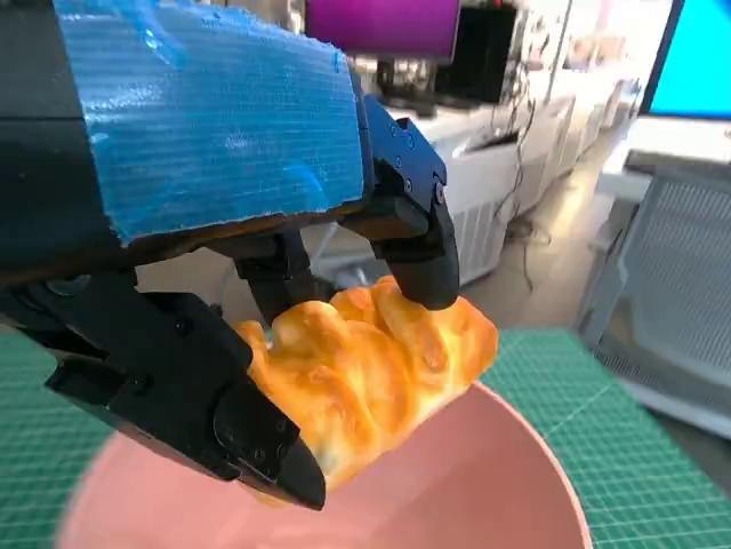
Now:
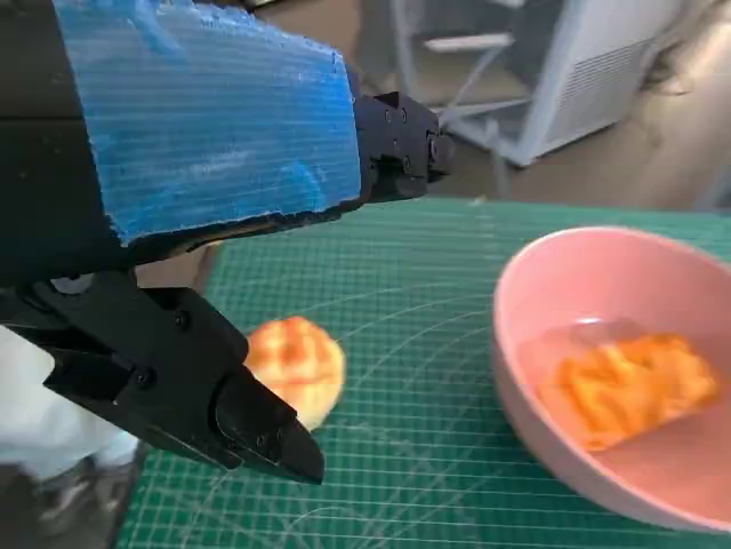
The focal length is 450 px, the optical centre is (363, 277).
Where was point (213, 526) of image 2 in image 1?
out of view
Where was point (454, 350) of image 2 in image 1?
hidden
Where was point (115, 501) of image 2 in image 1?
out of view
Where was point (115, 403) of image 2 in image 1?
on the gripper
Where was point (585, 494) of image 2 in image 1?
out of view
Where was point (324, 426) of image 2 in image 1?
out of view
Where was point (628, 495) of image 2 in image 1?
out of view
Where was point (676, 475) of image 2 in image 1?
out of view
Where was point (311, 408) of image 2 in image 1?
out of view
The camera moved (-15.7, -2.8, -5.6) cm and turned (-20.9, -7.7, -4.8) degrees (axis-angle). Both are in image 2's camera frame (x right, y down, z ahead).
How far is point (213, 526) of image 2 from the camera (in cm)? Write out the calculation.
Same point in image 1: out of view, so can't triangulate
Depth by eye: about 26.2 cm
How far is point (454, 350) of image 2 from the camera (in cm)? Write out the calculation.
Same point in image 1: hidden, so can't triangulate
Depth by eye: about 35.2 cm
